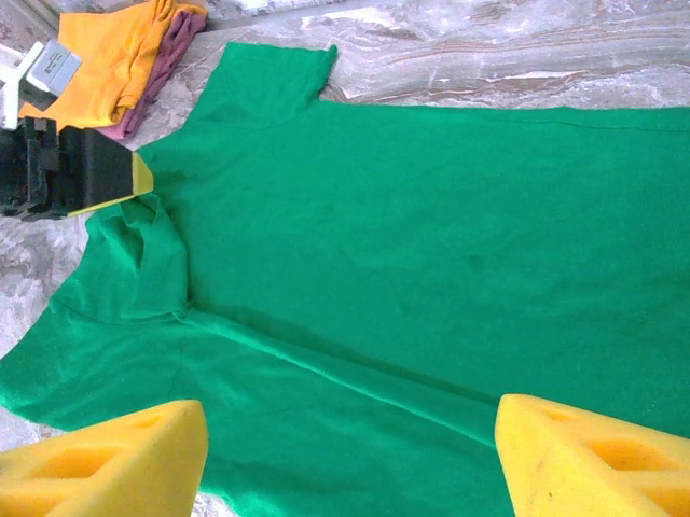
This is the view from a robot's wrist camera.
(1) How far off is the purplish cloth at (178, 39) from whoever took this picture?
Solution: roughly 53.7 centimeters
(2) From where the camera is, is point (151, 115) the more distant one compared to point (71, 278)? Yes or no?
Solution: yes
(3) what is distance of point (608, 406) to the camera
Solution: roughly 21.7 centimeters
(4) How long would a straight line from the purplish cloth at (178, 39) to point (261, 57) be?
Solution: roughly 15.1 centimeters
(5) How far does point (383, 251) lie from the point of view of this shot?
Solution: roughly 30.6 centimeters
(6) Is it point (509, 348) or point (362, 223) that's farther from the camera?
Solution: point (362, 223)
(7) Quick one: depth of point (261, 57)?
Solution: roughly 46.7 centimeters
